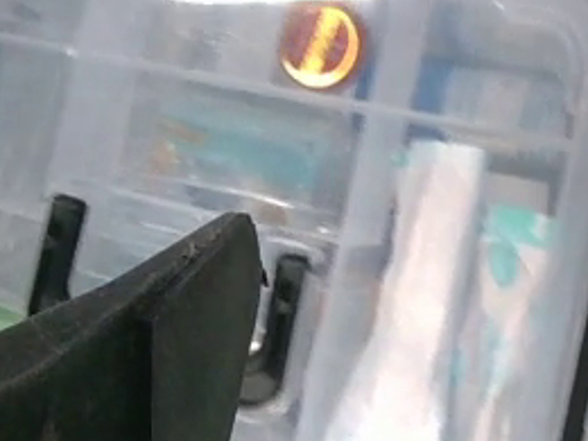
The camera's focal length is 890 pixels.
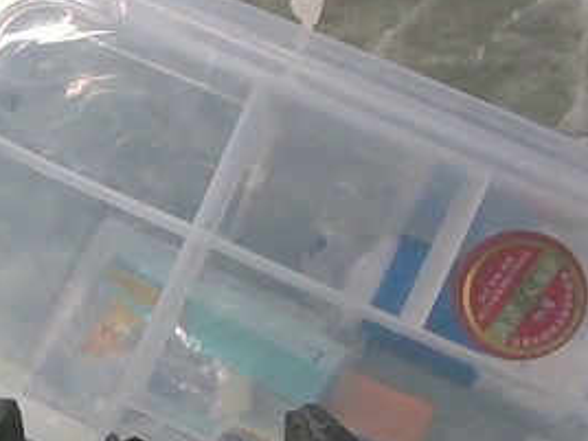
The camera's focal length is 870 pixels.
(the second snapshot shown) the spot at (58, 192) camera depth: 16.1 cm.
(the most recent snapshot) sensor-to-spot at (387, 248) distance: 15.9 cm.
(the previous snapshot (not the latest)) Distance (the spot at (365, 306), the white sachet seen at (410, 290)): 1.2 cm.
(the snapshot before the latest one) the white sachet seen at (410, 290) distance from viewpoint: 22.1 cm.
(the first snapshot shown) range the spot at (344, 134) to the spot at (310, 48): 2.6 cm.
